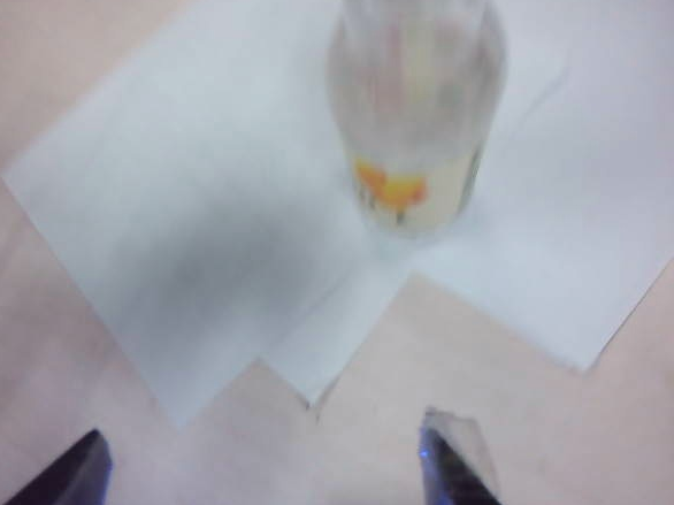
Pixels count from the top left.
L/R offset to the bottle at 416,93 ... right 4.0 cm
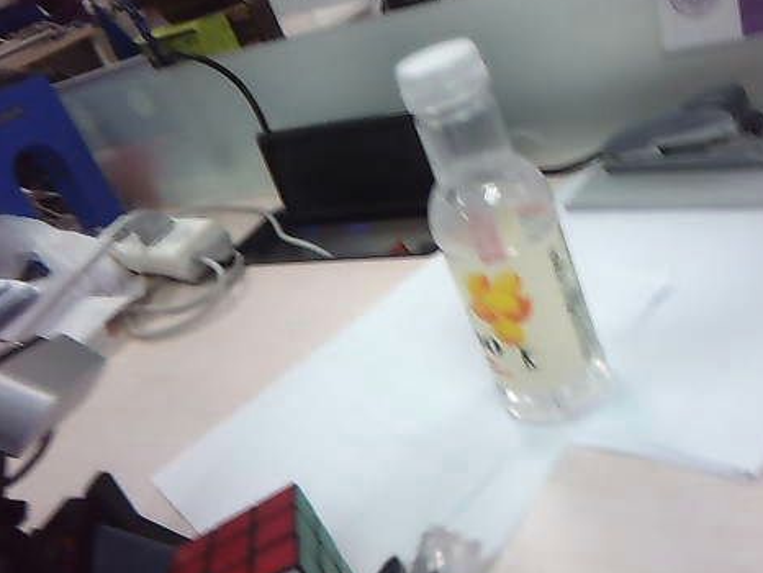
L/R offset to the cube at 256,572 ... left 7.5 cm
